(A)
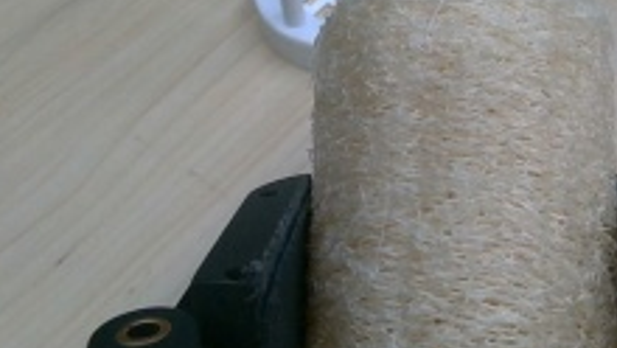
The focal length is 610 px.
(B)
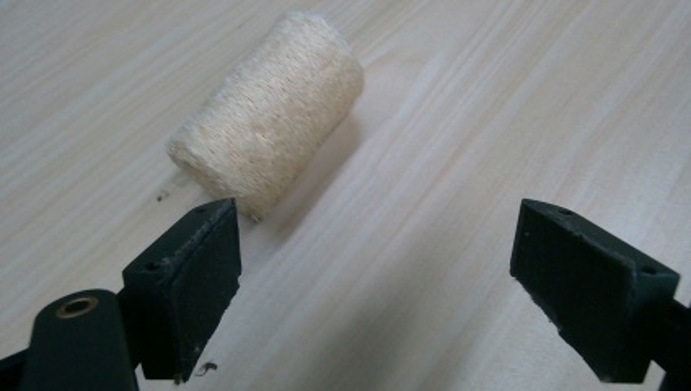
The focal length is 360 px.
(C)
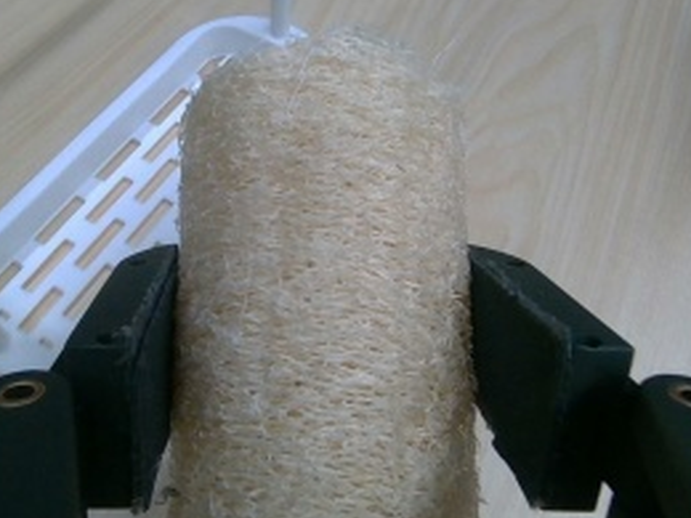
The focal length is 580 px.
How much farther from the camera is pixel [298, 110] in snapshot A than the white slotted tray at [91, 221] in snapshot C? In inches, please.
1.4

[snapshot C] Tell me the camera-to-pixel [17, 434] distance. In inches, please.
2.2

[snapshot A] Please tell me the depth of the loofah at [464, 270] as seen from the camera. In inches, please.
2.9

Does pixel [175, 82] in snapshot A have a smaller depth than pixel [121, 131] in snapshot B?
no

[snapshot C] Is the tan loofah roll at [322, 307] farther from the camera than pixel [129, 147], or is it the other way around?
pixel [129, 147]

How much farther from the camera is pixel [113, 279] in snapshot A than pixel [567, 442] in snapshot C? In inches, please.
4.9

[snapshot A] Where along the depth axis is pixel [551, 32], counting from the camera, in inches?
3.3

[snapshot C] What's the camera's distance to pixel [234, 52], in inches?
9.5

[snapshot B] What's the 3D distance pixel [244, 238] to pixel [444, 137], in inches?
4.3

